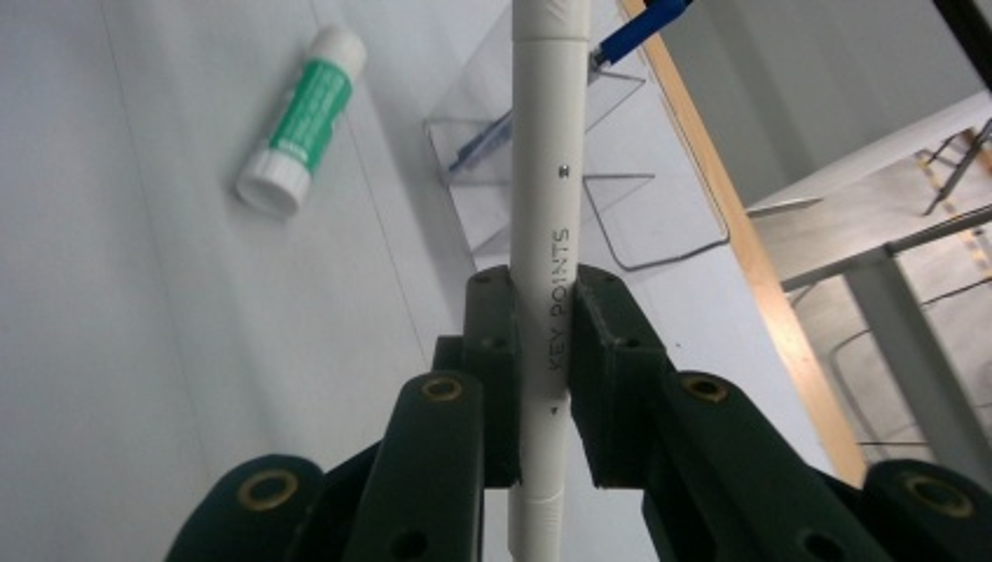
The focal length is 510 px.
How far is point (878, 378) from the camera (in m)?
1.970
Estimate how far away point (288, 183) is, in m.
0.196
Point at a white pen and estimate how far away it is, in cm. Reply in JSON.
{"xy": [546, 235], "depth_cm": 9.0}
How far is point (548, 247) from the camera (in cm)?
9.1
